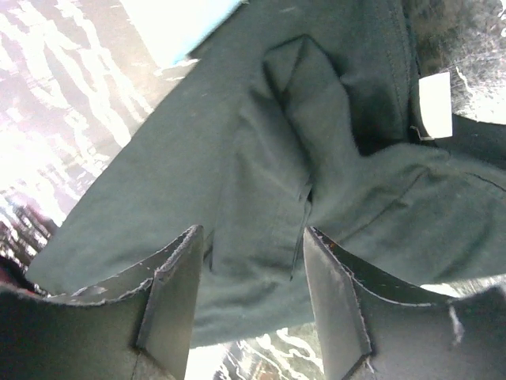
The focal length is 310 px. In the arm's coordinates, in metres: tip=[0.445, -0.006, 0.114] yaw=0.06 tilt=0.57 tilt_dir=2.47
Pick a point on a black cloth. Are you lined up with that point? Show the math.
Black cloth: at (301, 87)
Going straight down, the gripper lands at: (304, 169)
Offset right in the picture ≈ -0.009 m
Offset up in the picture ≈ 0.053 m
Picture right, in the arm's axes = (cos(yaw), sin(yaw)) = (cos(0.06), sin(0.06)) = (0.998, 0.060)
Picture up, in the arm's axes = (-sin(yaw), cos(yaw)) = (-0.060, 0.998)
Move = offset right · picture right + offset up · picture up = -0.009 · (0.998, 0.060) + 0.053 · (-0.060, 0.998) = (-0.012, 0.052) m
New position = tip + move = (0.445, -0.006) + (-0.012, 0.052) = (0.433, 0.046) m
Distance to move = √((-0.012)² + 0.052²) = 0.053 m
Lined up (within 0.02 m)? 0.053 ≥ 0.02, so no
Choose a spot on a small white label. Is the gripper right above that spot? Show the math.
Small white label: at (435, 86)
Going straight down, the gripper lands at: (304, 169)
Offset right in the picture ≈ 0.067 m
Offset up in the picture ≈ 0.061 m
Picture right, in the arm's axes = (cos(yaw), sin(yaw)) = (cos(0.06), sin(0.06)) = (0.998, 0.060)
Picture up, in the arm's axes = (-sin(yaw), cos(yaw)) = (-0.060, 0.998)
Move = offset right · picture right + offset up · picture up = 0.067 · (0.998, 0.060) + 0.061 · (-0.060, 0.998) = (0.063, 0.065) m
New position = tip + move = (0.445, -0.006) + (0.063, 0.065) = (0.508, 0.059) m
Distance to move = √(0.063² + 0.065²) = 0.091 m
Lined up (within 0.02 m)? 0.091 ≥ 0.02, so no
